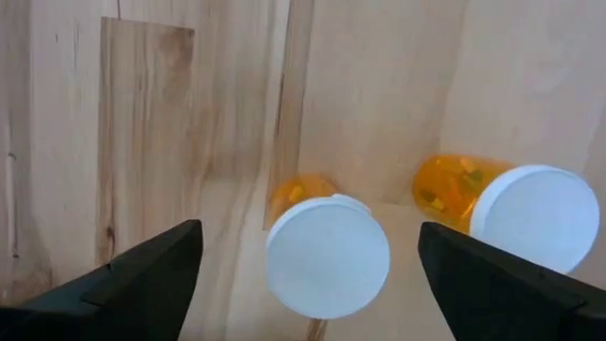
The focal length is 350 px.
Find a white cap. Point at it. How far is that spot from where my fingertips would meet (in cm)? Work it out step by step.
Where the fingertips would meet: at (319, 238), depth ≈ 11.0 cm
White cap: at (325, 246), depth ≈ 11.7 cm
Ahead = object depth − fingertip depth = 11.7 − 11.0 = 0.7 cm
Right of the fingertips ≈ 0.3 cm
Down from the fingertips ≈ 0.4 cm
Distance = √(ahead² + right² + down²) = √(0.7² + 0.3² + 0.4²) = 0.9 cm
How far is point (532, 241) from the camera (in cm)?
11.9
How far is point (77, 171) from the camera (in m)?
0.174
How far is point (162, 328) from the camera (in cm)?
7.8
